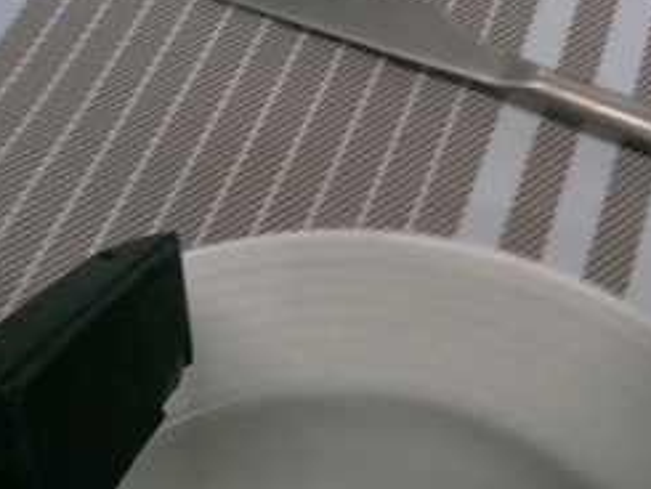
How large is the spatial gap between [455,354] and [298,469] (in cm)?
4.1

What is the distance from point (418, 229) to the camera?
148 millimetres

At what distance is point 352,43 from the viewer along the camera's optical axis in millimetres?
168

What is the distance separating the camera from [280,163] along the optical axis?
0.160m

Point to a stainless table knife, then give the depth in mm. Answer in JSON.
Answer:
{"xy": [548, 78], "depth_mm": 149}

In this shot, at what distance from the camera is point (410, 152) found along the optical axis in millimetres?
155

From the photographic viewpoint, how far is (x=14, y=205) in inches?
6.65

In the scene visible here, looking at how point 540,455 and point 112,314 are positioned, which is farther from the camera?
point 540,455

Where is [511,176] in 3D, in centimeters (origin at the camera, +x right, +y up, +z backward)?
(4.9, 1.8, -14.8)

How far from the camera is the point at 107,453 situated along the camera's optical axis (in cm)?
7.5

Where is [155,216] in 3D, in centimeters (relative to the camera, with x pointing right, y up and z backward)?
(-4.4, 0.8, -16.2)

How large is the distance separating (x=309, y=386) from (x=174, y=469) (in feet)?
0.104

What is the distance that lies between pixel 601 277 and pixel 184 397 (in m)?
0.099

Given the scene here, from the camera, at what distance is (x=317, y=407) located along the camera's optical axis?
0.117 metres

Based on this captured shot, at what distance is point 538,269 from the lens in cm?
10.7

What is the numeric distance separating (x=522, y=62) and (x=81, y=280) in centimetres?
12.4

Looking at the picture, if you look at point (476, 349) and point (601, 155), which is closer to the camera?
point (476, 349)

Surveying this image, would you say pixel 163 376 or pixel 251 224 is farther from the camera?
pixel 251 224
